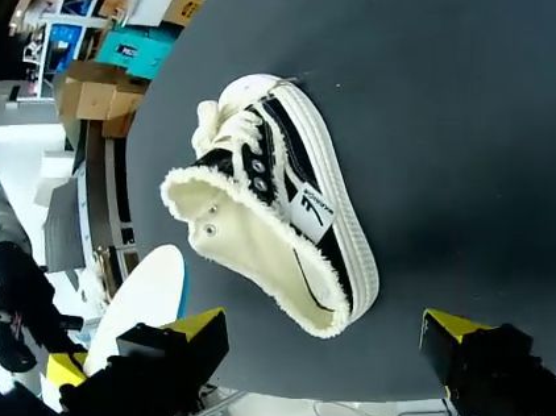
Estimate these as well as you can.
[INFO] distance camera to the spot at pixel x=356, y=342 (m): 0.233
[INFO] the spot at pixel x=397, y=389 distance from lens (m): 0.203
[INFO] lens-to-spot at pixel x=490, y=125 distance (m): 0.145
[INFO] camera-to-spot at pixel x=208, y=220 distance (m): 0.229
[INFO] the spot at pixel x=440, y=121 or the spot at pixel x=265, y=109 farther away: spot at pixel x=265, y=109
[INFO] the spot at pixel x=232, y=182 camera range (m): 0.168
